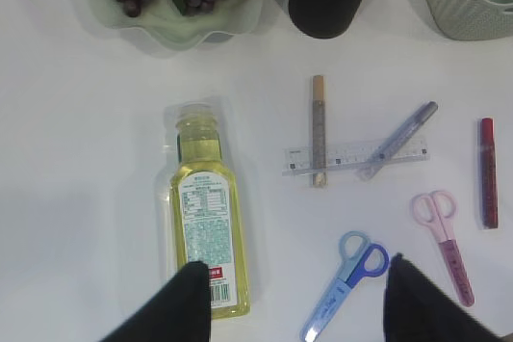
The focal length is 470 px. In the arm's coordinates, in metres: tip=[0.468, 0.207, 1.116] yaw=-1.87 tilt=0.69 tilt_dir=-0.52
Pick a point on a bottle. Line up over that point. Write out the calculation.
Bottle: pixel (206, 212)
Spot straight below the gripper: (230, 306)
Offset right in the picture ≈ -0.024 m
Offset up in the picture ≈ 0.078 m
Picture right, in the arm's axes = (cos(yaw), sin(yaw)) = (cos(-1.87), sin(-1.87)) = (-0.295, -0.956)
Picture up, in the arm's axes = (-sin(yaw), cos(yaw)) = (0.956, -0.295)
Move = offset right × picture right + offset up × picture up = -0.024 × (-0.295, -0.956) + 0.078 × (0.956, -0.295) = (0.082, 0.000) m
Goal = tip + move = (0.468, 0.207) + (0.082, 0.000) = (0.550, 0.207) m
Distance to move = √(0.082² + 0.000²) = 0.082 m
Lined up already (within 0.02 m)? 0.082 ≥ 0.02, so no
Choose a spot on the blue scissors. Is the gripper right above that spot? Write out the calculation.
Blue scissors: pixel (347, 276)
Spot straight below the gripper: (230, 306)
Offset right in the picture ≈ 0.119 m
Offset up in the picture ≈ 0.031 m
Picture right, in the arm's axes = (cos(yaw), sin(yaw)) = (cos(-1.87), sin(-1.87)) = (-0.295, -0.956)
Picture up, in the arm's axes = (-sin(yaw), cos(yaw)) = (0.956, -0.295)
Move = offset right × picture right + offset up × picture up = 0.119 × (-0.295, -0.956) + 0.031 × (0.956, -0.295) = (-0.005, -0.123) m
Goal = tip + move = (0.468, 0.207) + (-0.005, -0.123) = (0.463, 0.084) m
Distance to move = √((-0.005)² + (-0.123)²) = 0.123 m
Lined up (within 0.02 m)? 0.123 ≥ 0.02, so no
